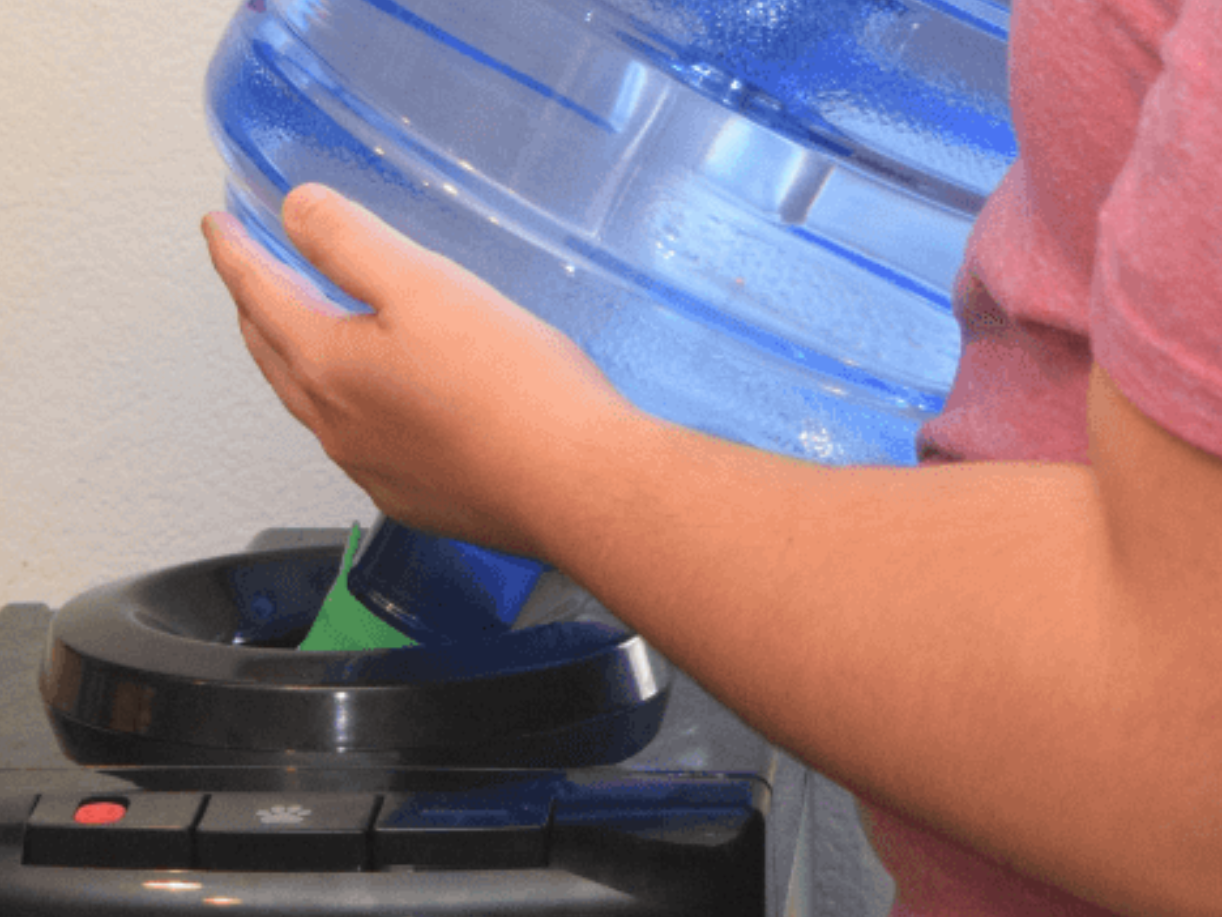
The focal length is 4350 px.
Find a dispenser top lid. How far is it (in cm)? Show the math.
Location: (330, 701)
Opposite edges: (43, 659), (661, 701)
Span in the image = √((661 − 43)² + (701 − 659)²) = 619 px
Actual span ≈ 22.9 cm
Depth = focal length × actual span / span in the image = 4350 × 22.9 / 619 = 160.9 cm
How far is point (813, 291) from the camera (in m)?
1.625
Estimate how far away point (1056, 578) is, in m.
1.183
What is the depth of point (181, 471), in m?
1.970
